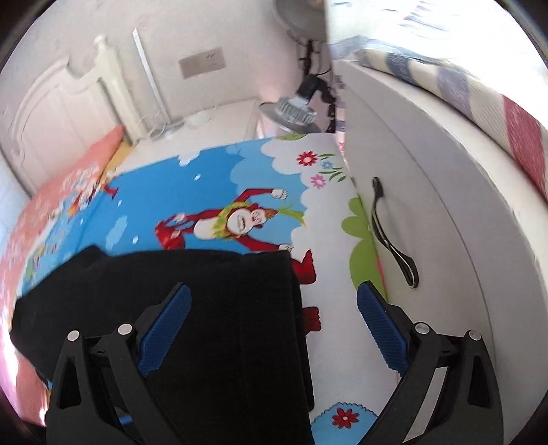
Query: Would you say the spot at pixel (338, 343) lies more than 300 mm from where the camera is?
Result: No
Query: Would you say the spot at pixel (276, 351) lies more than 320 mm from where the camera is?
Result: No
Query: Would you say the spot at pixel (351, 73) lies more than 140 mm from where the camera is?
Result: Yes
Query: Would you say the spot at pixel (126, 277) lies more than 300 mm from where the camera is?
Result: No
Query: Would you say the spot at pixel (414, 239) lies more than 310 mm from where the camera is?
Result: No
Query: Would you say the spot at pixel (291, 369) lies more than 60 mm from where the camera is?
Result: Yes
